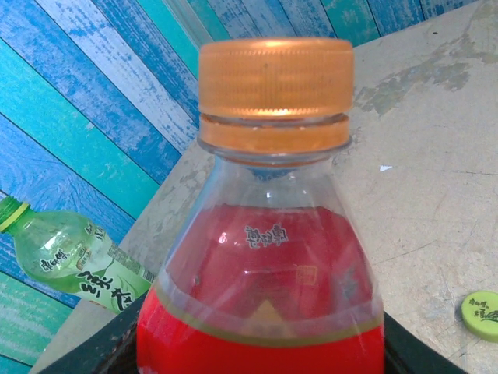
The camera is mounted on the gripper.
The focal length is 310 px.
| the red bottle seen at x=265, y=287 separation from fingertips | 42 millimeters |
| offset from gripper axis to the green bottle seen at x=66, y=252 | Left: 158 millimeters, down: 93 millimeters |
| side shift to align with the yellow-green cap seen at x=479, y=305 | Right: 152 millimeters |
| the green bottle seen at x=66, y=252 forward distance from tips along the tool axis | 133 millimeters |
